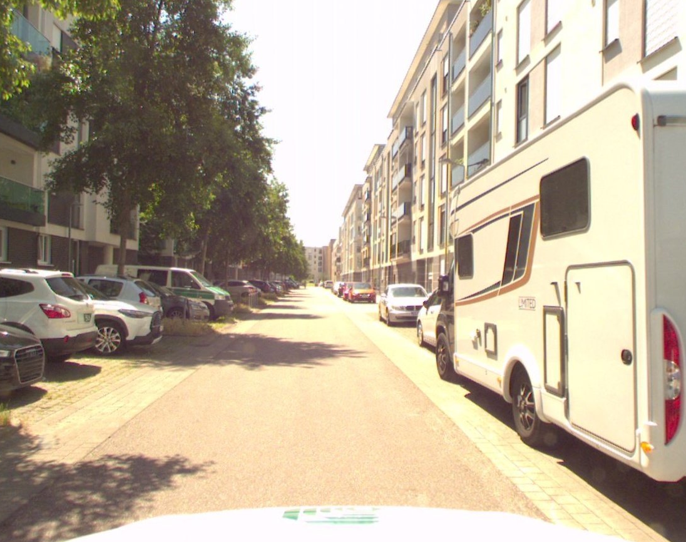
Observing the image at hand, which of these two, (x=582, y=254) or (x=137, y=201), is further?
(x=137, y=201)

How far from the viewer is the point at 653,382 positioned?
366cm

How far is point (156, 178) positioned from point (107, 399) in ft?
41.3

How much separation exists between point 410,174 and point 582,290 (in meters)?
42.7

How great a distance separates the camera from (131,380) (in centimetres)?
946

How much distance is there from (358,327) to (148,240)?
24.9 metres

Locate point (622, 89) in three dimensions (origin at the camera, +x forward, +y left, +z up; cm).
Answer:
(392, -176, 113)

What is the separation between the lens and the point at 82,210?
91.2 ft

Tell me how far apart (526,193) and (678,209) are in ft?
6.04

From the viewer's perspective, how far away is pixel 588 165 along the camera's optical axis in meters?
4.34

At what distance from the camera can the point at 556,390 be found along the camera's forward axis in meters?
4.88

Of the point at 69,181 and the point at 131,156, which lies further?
the point at 69,181

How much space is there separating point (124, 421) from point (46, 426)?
0.80 m

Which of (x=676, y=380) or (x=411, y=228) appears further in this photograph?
(x=411, y=228)

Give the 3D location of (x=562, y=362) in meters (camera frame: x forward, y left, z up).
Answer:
(4.79, -1.70, -0.70)

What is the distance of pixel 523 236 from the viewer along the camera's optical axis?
566 cm

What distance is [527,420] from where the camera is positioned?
5.72 metres

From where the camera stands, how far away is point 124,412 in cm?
697

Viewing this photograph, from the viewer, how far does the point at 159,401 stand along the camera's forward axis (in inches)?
294

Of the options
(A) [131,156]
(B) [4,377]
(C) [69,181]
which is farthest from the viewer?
(C) [69,181]

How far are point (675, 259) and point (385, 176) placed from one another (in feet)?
196

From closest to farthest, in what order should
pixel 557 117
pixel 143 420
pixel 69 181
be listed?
pixel 557 117 < pixel 143 420 < pixel 69 181

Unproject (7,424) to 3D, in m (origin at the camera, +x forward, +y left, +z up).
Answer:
(6.04, 3.42, -1.54)
